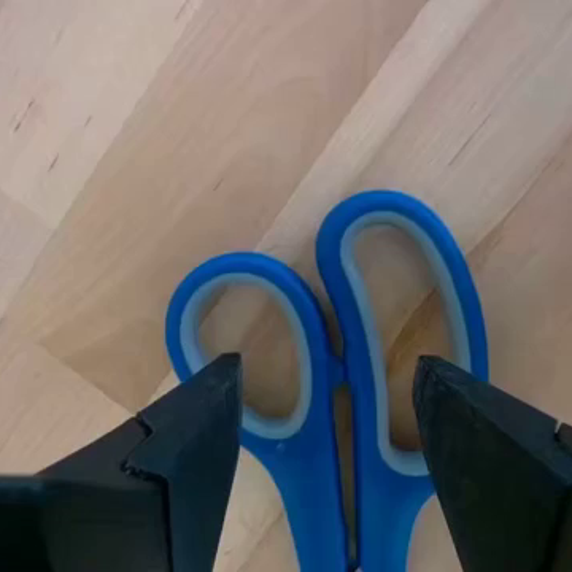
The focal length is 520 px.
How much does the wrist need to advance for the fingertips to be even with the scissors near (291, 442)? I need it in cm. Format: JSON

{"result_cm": 0.7}

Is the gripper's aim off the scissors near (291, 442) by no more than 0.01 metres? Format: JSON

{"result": false}

